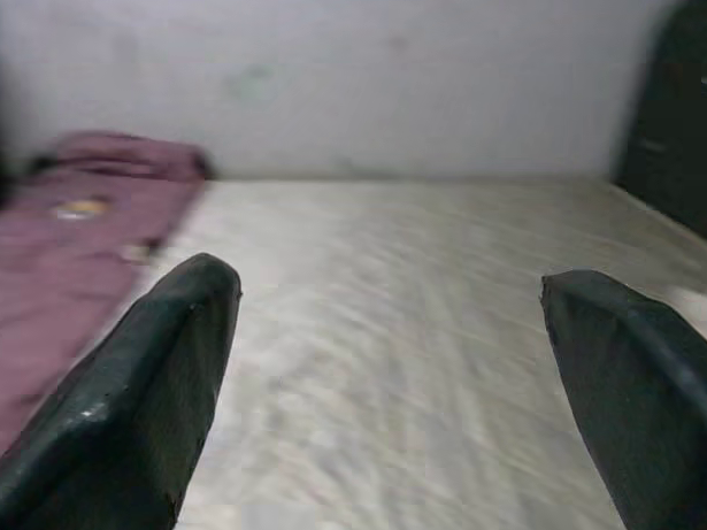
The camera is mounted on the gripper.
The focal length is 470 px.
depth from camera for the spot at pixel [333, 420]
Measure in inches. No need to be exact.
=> 25 in.
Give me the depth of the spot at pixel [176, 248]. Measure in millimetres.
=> 1039 mm.
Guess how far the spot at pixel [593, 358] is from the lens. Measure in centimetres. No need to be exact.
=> 8 cm.
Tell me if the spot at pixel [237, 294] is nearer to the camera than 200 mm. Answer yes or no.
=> Yes.
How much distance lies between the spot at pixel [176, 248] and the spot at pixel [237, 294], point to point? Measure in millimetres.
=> 1009 mm.
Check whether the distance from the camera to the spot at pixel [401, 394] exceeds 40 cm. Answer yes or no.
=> Yes.
